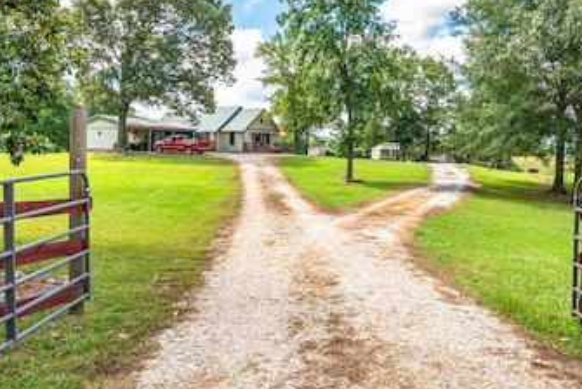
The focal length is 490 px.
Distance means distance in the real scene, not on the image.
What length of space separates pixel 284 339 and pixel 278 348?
8.7 inches

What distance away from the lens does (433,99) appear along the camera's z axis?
55.2 m

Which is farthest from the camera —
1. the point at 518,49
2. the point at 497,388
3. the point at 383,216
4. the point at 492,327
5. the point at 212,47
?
the point at 212,47

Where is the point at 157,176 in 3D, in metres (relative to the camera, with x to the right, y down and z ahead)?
(-6.17, -0.93, 23.30)

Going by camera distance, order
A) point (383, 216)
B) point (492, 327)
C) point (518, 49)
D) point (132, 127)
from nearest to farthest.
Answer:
1. point (492, 327)
2. point (383, 216)
3. point (518, 49)
4. point (132, 127)

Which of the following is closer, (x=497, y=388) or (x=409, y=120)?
(x=497, y=388)

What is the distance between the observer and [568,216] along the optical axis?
54.3ft

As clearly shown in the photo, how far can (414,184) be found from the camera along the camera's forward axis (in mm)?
22974

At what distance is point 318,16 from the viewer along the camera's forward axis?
21682 mm

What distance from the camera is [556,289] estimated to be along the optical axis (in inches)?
266

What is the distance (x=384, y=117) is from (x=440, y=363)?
20.3m

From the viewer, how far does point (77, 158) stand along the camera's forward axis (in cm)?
566

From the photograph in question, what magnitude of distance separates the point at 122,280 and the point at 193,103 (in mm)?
32227

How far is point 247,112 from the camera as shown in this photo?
55.9 metres

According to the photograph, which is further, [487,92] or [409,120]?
[409,120]

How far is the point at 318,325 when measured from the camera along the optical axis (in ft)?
17.4

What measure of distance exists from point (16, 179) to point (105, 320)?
184 cm

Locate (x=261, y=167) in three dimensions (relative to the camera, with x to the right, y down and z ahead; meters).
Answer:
(-1.67, -1.68, 29.15)

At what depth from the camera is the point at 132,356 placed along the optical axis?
4604mm

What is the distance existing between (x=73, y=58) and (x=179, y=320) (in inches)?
196

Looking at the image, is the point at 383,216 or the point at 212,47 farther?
the point at 212,47

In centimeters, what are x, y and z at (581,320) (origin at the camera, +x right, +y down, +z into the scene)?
(311, 133, 523)

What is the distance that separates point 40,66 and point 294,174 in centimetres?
1829
